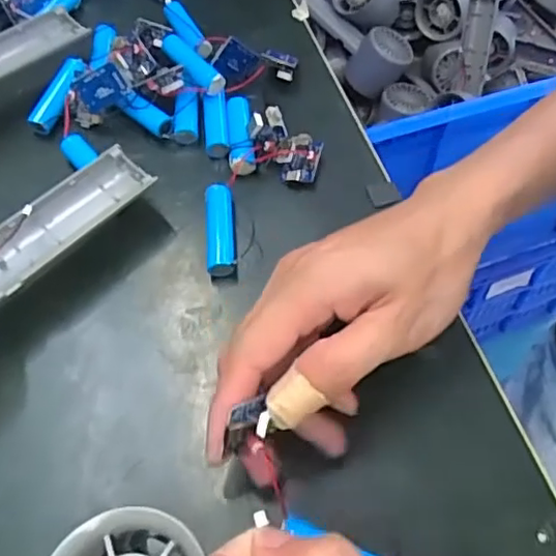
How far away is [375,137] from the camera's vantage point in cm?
50.1

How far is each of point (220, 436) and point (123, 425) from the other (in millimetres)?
80

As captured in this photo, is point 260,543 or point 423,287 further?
point 423,287

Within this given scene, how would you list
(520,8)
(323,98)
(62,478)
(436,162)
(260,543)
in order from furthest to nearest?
1. (520,8)
2. (436,162)
3. (323,98)
4. (62,478)
5. (260,543)

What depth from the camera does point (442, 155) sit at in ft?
1.833

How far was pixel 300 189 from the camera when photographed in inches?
13.90

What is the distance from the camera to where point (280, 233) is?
346 millimetres

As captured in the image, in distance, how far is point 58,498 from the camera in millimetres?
299

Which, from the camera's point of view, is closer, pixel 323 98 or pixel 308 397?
pixel 308 397

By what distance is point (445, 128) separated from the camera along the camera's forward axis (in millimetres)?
531

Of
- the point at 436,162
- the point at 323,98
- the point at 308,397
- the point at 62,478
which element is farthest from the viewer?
the point at 436,162

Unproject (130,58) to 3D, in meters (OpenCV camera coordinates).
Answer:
(-0.091, -0.138, 0.377)

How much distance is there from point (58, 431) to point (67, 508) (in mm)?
34

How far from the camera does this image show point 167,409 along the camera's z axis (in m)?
0.310

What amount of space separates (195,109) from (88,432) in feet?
0.605

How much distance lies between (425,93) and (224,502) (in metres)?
0.478

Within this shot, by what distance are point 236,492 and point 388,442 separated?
0.071m

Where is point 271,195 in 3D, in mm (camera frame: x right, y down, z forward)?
(-3, -50, 353)

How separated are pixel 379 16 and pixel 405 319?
18.87 inches

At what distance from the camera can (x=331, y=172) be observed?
360 mm

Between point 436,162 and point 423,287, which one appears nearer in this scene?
point 423,287

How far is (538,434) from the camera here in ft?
1.435

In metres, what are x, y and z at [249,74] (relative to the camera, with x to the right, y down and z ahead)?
(-0.018, -0.133, 0.388)
